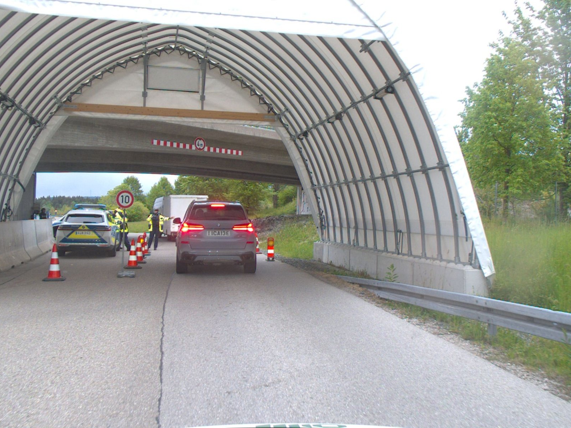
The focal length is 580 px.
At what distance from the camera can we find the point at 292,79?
16.3m

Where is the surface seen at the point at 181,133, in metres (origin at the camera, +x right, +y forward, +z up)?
(-5.75, 31.63, 4.25)

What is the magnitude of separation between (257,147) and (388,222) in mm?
21500

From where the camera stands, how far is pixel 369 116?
1354 centimetres

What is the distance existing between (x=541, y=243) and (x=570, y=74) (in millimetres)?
15373

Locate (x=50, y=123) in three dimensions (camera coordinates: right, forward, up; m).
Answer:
(-7.55, 18.30, 2.77)

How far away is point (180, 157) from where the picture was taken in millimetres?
37617

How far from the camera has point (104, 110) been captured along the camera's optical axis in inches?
728

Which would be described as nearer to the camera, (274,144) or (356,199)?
(356,199)

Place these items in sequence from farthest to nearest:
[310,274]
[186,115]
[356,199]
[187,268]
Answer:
[186,115] > [356,199] > [310,274] > [187,268]

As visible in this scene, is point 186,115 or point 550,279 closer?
point 550,279

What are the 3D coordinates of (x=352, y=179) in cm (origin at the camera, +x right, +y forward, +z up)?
(189, 1635, 94)

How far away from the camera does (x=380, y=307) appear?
945 centimetres

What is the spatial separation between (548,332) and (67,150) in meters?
31.3

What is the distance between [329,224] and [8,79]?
35.2 feet

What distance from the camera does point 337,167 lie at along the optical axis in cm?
1728

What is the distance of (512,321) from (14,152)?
48.2ft

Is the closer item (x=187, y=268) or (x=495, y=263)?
(x=495, y=263)

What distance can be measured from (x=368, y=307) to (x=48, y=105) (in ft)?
39.4

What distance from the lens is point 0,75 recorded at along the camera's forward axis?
12343 millimetres

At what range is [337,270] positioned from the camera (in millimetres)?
14990

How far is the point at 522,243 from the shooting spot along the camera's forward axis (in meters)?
12.1

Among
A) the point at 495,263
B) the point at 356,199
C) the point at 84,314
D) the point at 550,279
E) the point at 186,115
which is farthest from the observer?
the point at 186,115
